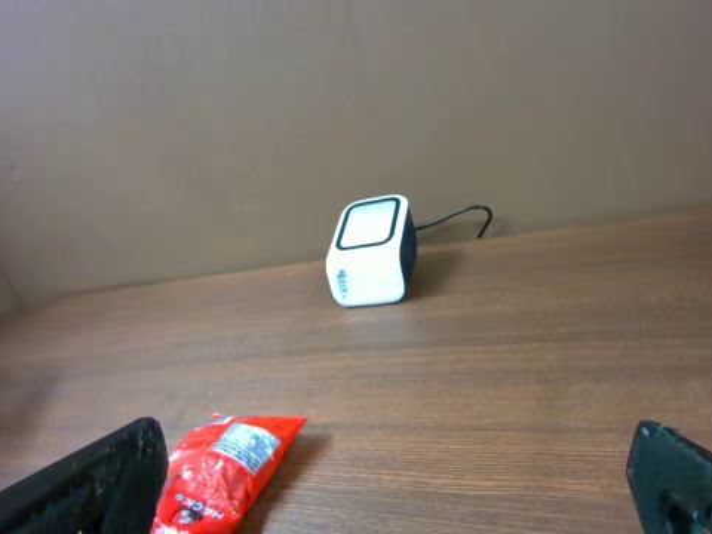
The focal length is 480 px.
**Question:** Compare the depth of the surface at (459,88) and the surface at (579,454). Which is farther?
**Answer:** Given the surface at (459,88) and the surface at (579,454), the farther one from the lens is the surface at (459,88).

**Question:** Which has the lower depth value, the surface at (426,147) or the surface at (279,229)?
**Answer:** Of the surface at (279,229) and the surface at (426,147), the one nearer the lens is the surface at (426,147).

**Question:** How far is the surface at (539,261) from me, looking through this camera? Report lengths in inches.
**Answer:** From where the picture was taken, the surface at (539,261) is about 20.4 inches away.

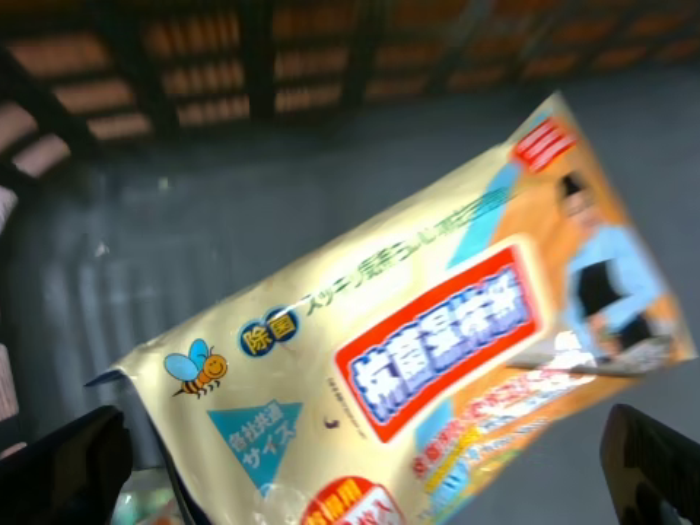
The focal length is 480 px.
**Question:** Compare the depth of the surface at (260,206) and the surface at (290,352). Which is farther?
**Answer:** Given the surface at (260,206) and the surface at (290,352), the farther one from the lens is the surface at (260,206).

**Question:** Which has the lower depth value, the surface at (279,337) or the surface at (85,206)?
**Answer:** Of the surface at (85,206) and the surface at (279,337), the one nearer the lens is the surface at (279,337).

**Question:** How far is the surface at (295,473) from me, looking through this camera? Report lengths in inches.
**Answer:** From where the picture was taken, the surface at (295,473) is about 6.3 inches away.

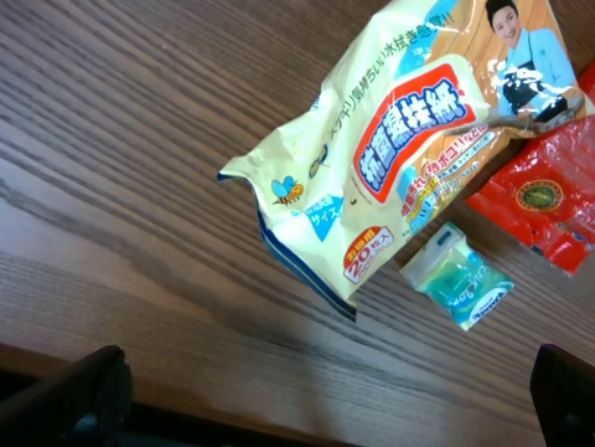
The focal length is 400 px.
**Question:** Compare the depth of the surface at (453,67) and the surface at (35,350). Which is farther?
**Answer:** Given the surface at (453,67) and the surface at (35,350), the farther one from the lens is the surface at (35,350).

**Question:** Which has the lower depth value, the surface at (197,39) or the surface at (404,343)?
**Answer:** Of the surface at (404,343) and the surface at (197,39), the one nearer the lens is the surface at (197,39).

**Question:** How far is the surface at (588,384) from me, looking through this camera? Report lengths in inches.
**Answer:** From where the picture was taken, the surface at (588,384) is about 2.8 inches away.

